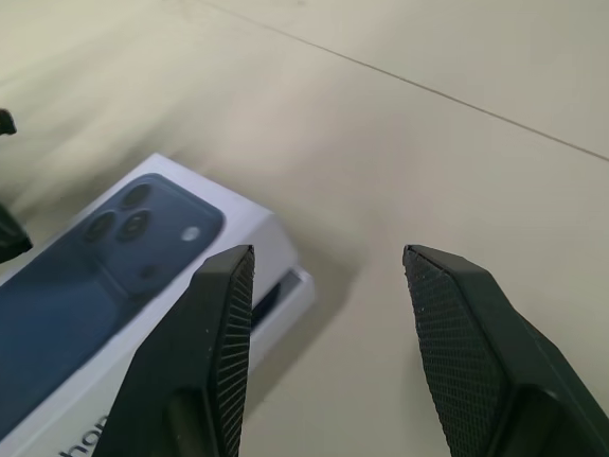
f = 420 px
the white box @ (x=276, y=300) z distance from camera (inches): 6.1
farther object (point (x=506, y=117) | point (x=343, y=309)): point (x=506, y=117)
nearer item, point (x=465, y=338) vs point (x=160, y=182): point (x=465, y=338)
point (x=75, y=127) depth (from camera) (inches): 10.7
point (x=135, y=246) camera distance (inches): 6.1
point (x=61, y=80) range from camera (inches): 12.3
